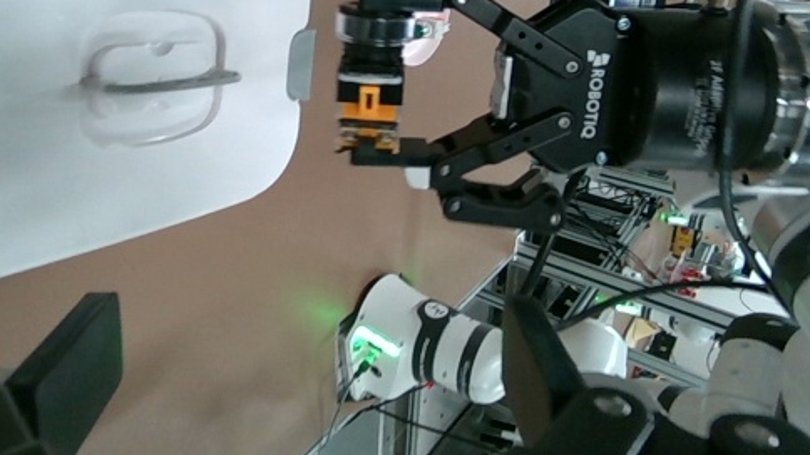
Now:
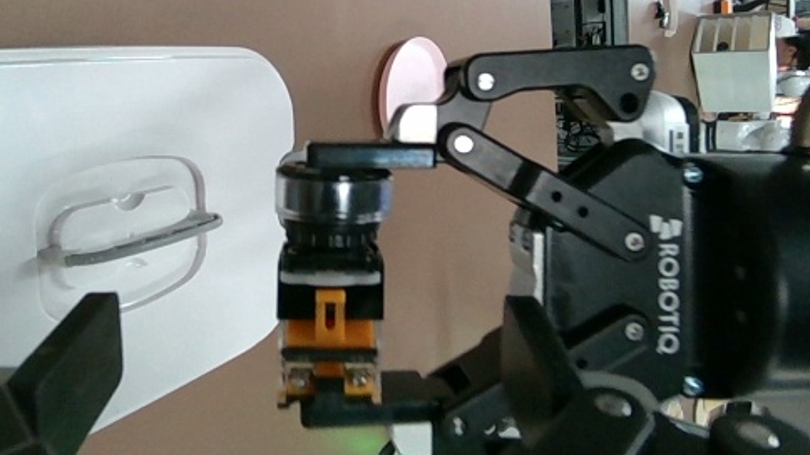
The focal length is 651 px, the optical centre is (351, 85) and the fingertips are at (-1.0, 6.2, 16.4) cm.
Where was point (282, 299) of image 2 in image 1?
[340, 90]
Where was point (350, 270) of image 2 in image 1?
[383, 74]
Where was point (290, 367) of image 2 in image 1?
[343, 130]
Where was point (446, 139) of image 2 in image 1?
out of view
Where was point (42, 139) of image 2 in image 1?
out of view
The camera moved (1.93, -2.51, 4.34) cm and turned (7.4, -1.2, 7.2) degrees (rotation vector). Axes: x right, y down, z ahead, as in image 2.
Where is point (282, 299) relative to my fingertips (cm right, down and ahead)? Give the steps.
Match in image 1: (340, 90)
Lens distortion: small
Without the rotation = (340, 90) rotated by (-7.4, 1.2, -7.2) degrees = (360, 175)
Parallax in y = 175 − 299 = -124 px
Pixels from centre = 175 − 85 = 90 px
Depth = (focal length × move down − pixels from centre × move ahead) / parallax = (651 × (-2.51) − 90 × 4.34) / (-124) = (-1634.01 − 390.6) / (-124) = -2024.61 / (-124) = 16.3 cm
Right of the camera = (x − centre x) × depth / focal length = (282 − 351) × 16.3 / 651 = -1.7 cm
Down from the camera = (y − centre y) × depth / focal length = (299 − 85) × 16.3 / 651 = 5.4 cm
From the fingertips = (right, down, depth) − fingertips = (-1.7, 5.4, 16.3) − (-1.0, 6.2, 16.4) = (-0.7, -0.8, -0.1) cm
Is that point where the fingertips would close? yes
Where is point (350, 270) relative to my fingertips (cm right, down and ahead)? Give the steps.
Match in image 1: (383, 74)
Lens distortion: small
Without the rotation = (383, 74) rotated by (-7.4, 1.2, -7.2) degrees = (401, 153)
Parallax in y = 153 − 270 = -117 px
Pixels from centre = 153 − 85 = 68 px
Depth = (focal length × move down − pixels from centre × move ahead) / parallax = (651 × (-2.51) − 68 × 4.34) / (-117) = (-1634.01 − 295.12) / (-117) = -1929.13 / (-117) = 16.5 cm
Right of the camera = (x − centre x) × depth / focal length = (350 − 351) × 16.5 / 651 = 0.0 cm
Down from the camera = (y − centre y) × depth / focal length = (270 − 85) × 16.5 / 651 = 4.7 cm
From the fingertips = (right, down, depth) − fingertips = (0.0, 4.7, 16.5) − (-1.0, 6.2, 16.4) = (1.0, -1.5, 0.1) cm
Is that point where the fingertips would close? maybe
